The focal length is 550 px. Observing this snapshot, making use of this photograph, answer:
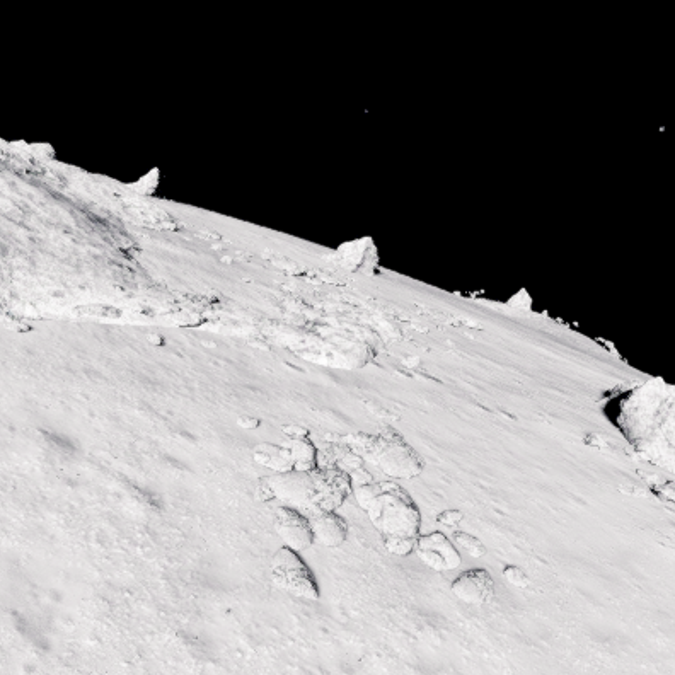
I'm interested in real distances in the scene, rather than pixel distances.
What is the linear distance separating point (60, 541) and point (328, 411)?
8181 mm

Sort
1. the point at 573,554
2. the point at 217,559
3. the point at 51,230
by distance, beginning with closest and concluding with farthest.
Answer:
the point at 217,559 < the point at 573,554 < the point at 51,230

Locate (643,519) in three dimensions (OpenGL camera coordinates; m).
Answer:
(8.74, -5.23, -15.09)

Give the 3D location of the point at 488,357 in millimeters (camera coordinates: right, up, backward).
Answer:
(7124, -1061, -25921)

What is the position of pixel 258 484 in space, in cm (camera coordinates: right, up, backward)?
(-164, -309, -1097)

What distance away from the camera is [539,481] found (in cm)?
1528

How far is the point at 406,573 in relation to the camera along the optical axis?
10190 millimetres

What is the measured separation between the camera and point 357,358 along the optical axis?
62.6 ft

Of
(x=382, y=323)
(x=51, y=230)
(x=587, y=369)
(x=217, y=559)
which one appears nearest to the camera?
(x=217, y=559)

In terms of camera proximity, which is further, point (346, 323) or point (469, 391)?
point (346, 323)

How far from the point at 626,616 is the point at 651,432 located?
33.7 feet

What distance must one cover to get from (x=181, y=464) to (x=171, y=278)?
41.1 ft

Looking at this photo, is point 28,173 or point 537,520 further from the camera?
point 28,173

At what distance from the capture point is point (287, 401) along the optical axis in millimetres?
15133

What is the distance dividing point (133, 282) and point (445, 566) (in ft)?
47.2

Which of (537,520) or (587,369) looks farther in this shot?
(587,369)

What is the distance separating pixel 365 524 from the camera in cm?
1117

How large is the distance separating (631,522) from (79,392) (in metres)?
14.8

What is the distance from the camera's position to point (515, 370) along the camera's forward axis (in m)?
25.1

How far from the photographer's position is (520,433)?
18061 mm

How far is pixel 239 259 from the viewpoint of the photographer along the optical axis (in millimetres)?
28966

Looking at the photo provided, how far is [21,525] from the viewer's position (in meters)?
8.44

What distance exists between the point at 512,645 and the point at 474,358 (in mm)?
16473
